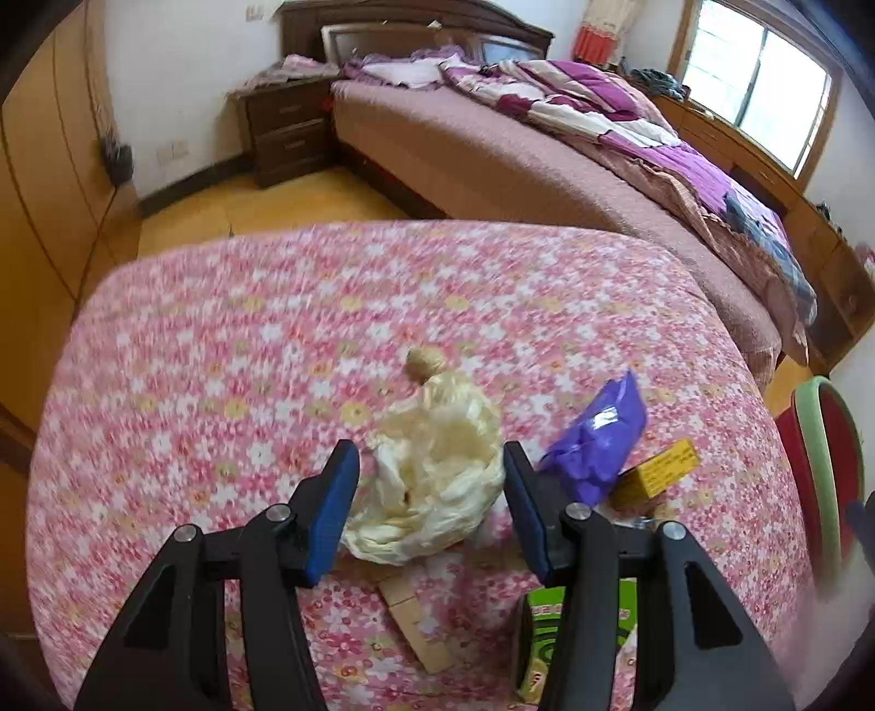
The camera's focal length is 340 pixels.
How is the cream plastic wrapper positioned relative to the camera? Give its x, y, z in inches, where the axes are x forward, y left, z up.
(4.4, 0.0, -1.1)

